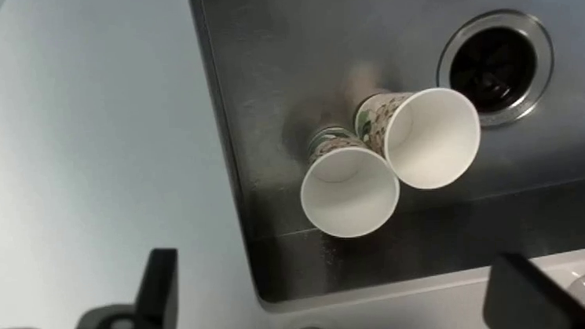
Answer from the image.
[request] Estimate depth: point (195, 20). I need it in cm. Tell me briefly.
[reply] In this image, the depth of point (195, 20) is roughly 44.4 centimeters.
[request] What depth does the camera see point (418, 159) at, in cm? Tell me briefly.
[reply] The distance between the lens and point (418, 159) is 59.1 centimeters.
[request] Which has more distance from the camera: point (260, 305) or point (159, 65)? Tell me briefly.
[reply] Between point (159, 65) and point (260, 305), the one lying at greater depth is point (260, 305).
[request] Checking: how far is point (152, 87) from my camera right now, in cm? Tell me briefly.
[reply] From where the picture was taken, point (152, 87) is about 43.4 centimeters away.
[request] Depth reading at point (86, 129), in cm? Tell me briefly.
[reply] In this image, the depth of point (86, 129) is roughly 44.0 centimeters.
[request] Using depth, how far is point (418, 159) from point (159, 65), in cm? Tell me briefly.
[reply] Point (418, 159) and point (159, 65) sit about 28.4 centimeters from each other.
